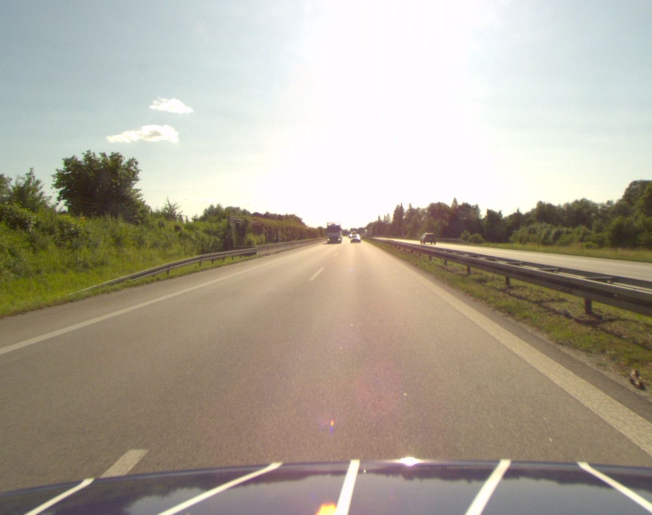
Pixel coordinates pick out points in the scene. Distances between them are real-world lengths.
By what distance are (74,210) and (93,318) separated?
18237mm

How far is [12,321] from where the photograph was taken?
10.5m

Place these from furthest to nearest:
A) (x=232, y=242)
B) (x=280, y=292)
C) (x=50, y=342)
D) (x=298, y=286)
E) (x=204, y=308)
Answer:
(x=232, y=242)
(x=298, y=286)
(x=280, y=292)
(x=204, y=308)
(x=50, y=342)

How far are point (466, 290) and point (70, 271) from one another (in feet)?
50.9

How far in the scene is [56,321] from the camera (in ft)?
33.9

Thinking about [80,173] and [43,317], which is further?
[80,173]

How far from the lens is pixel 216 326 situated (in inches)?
339

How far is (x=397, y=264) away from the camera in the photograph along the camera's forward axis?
70.9 ft

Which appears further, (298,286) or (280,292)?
(298,286)

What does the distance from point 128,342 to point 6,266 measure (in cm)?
1065

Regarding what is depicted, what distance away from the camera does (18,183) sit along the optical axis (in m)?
21.4

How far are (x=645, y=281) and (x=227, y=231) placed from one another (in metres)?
30.9

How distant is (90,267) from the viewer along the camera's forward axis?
19.8 meters

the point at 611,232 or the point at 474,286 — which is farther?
the point at 611,232

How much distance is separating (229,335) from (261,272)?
13471 mm

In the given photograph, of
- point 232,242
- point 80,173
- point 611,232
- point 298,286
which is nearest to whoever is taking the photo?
point 298,286

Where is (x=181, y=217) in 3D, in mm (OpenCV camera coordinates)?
(-12247, -3493, 38987)

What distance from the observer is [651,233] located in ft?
206

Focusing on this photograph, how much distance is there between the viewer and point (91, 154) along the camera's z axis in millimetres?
27415

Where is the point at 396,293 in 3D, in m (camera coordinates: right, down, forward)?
(1.91, 0.96, 11.83)

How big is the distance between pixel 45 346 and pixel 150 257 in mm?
18353

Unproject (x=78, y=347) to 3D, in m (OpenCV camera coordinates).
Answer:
(-3.97, 1.44, 7.56)

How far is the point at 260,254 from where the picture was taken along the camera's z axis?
3589cm
